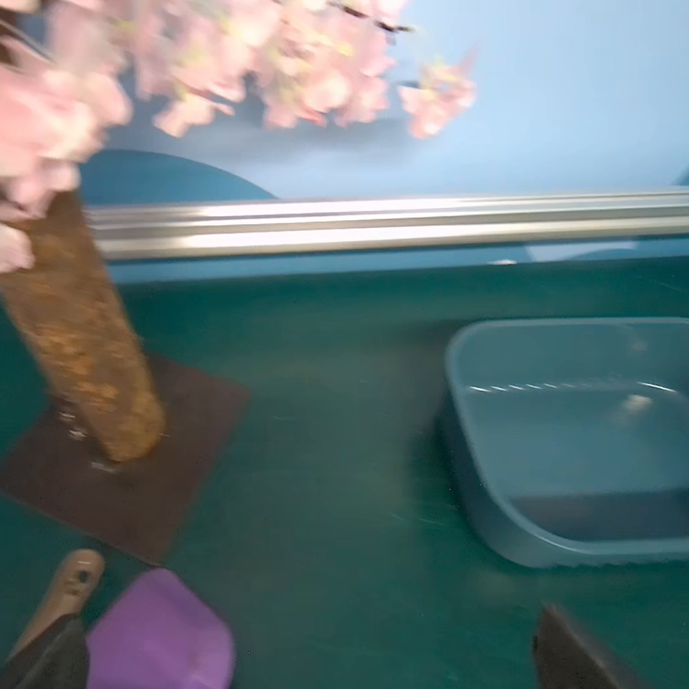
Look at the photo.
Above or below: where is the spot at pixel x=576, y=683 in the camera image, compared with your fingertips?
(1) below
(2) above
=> 1
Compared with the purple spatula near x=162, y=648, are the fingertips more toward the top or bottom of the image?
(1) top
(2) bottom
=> 1
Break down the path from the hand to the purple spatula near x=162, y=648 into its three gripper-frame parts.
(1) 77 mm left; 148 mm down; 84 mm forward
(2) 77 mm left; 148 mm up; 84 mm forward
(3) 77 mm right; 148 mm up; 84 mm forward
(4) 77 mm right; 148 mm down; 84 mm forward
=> 1
